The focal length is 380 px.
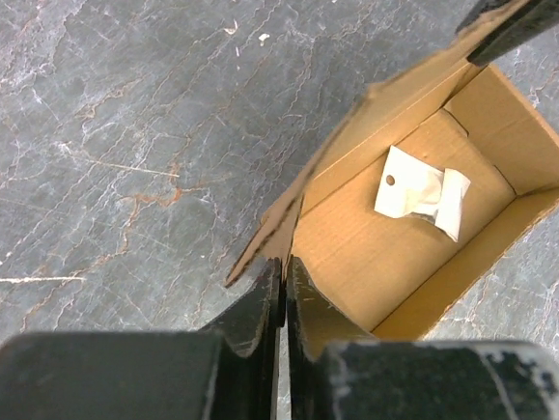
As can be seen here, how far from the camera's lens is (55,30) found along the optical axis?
27.3 cm

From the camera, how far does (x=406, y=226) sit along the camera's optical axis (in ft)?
0.855

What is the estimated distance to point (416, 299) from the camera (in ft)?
0.788

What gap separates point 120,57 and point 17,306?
0.180 m

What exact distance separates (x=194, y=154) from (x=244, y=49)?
0.088 metres

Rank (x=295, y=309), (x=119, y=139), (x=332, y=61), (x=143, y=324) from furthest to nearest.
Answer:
(x=332, y=61) > (x=119, y=139) > (x=143, y=324) > (x=295, y=309)

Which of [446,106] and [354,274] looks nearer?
[354,274]

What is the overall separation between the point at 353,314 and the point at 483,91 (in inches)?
6.61

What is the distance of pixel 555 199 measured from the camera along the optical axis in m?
0.228

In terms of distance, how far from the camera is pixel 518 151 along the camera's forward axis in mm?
248

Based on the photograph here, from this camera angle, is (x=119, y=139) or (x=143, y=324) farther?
(x=119, y=139)

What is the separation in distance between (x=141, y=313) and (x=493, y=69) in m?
0.269

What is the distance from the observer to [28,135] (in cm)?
25.8

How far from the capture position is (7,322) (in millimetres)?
235

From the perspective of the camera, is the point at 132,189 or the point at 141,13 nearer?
the point at 132,189

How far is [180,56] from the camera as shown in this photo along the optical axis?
276 millimetres

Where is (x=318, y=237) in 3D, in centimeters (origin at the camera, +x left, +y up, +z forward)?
(-2.6, -1.8, 25.3)

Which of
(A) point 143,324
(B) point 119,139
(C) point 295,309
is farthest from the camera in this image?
(B) point 119,139

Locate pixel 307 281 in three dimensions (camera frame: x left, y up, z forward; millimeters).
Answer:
(-9, -22, 116)

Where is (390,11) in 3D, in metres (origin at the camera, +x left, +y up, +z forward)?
(-0.087, 0.156, 0.297)

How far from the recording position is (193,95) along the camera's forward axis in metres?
0.272

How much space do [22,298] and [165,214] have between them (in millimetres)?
101

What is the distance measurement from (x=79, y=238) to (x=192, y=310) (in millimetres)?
87
